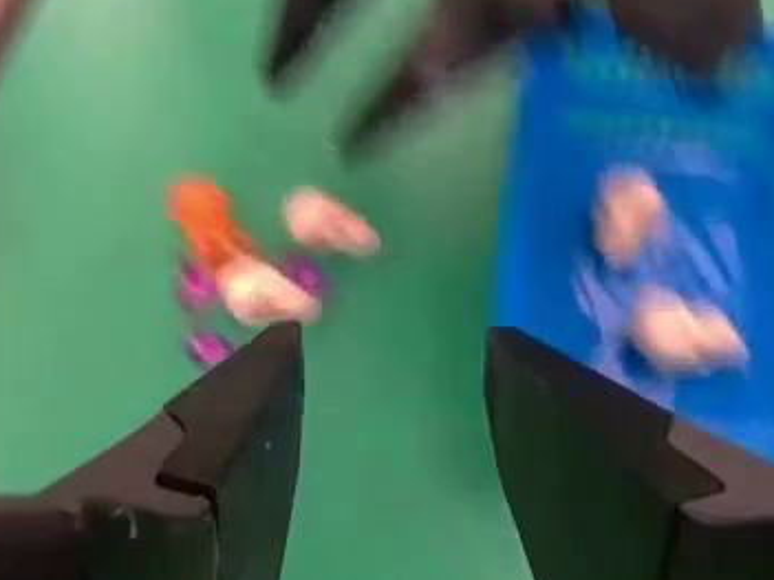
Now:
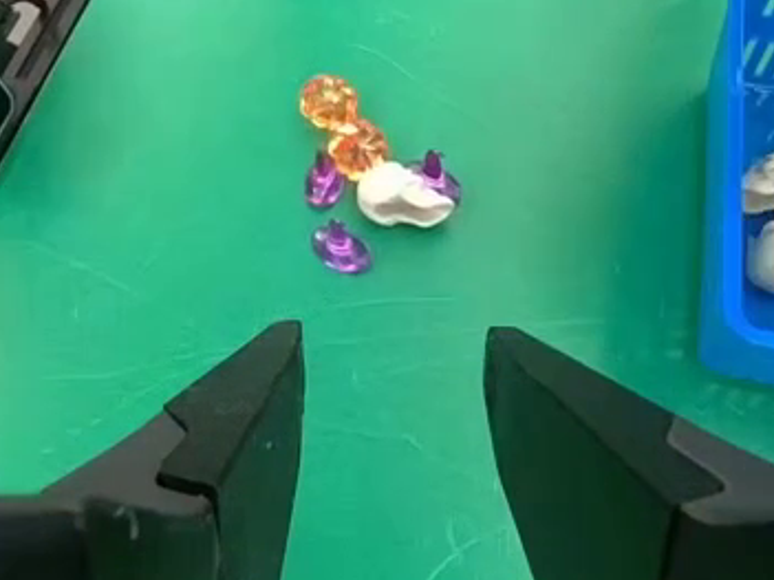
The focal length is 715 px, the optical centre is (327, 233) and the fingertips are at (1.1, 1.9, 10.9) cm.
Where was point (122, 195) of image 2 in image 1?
out of view
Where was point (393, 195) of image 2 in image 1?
[260, 296]
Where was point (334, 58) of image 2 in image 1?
[202, 160]
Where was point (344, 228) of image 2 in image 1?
[215, 333]
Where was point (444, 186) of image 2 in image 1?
[310, 285]
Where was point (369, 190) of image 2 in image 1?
[236, 293]
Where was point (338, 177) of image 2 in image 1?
[206, 281]
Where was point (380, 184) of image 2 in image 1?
[247, 285]
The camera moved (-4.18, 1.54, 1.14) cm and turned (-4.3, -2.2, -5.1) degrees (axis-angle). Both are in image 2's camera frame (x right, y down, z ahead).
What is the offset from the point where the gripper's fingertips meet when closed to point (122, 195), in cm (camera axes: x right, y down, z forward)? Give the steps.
Same point in image 1: out of view, so can't triangulate
Depth by eye ≈ 28.6 cm
Right of the camera = (x - centre x) · depth / focal length = (122 - 327) · 28.6 / 715 = -8.2 cm
Down from the camera = (y - centre y) · depth / focal length = (195 - 233) · 28.6 / 715 = -1.5 cm
Offset = (right, down, depth) - fingertips = (-8.2, -1.5, 28.6) - (1.1, 1.9, 10.9) = (-9.3, -3.4, 17.7) cm
Is that point where the fingertips would close? no
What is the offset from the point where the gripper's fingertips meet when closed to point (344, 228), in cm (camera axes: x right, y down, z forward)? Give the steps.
Same point in image 1: (215, 333)
Lens distortion: small
Without the rotation = (215, 333) rotated by (4.3, 2.2, 5.1) degrees = (238, 269)
Shift in x = 238 - 344 = -106 px
Pixels from centre = 238 - 327 = -89 px
Depth = (focal length · move right - pixels from centre · move ahead) / shift = (715 · (-4.18) - (-89) · 1.14) / (-106) = (-2988.7 - (-101.46)) / (-106) = -2887.24 / (-106) = 27.2 cm
Right of the camera = (x - centre x) · depth / focal length = (344 - 327) · 27.2 / 715 = 0.6 cm
Down from the camera = (y - centre y) · depth / focal length = (228 - 233) · 27.2 / 715 = -0.2 cm
Offset = (right, down, depth) - fingertips = (0.6, -0.2, 27.2) - (1.1, 1.9, 10.9) = (-0.5, -2.1, 16.3) cm
Is that point where the fingertips would close? no
